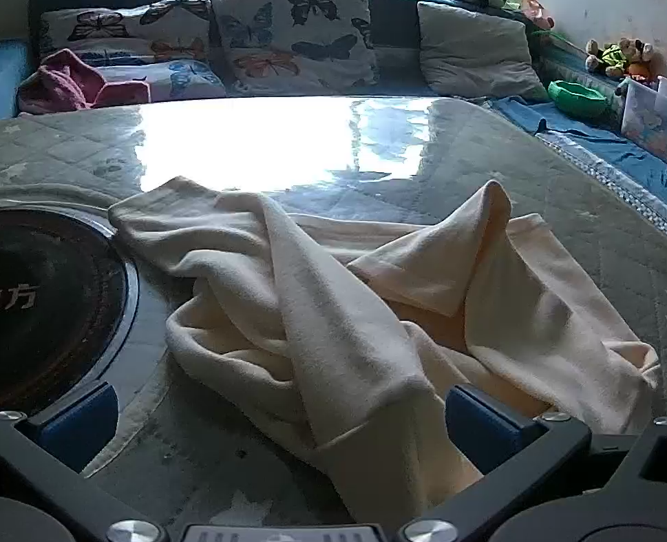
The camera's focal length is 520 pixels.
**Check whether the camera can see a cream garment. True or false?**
True.

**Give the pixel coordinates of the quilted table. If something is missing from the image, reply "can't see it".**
(623, 219)

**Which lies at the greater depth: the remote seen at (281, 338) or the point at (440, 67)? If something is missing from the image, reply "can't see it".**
can't see it

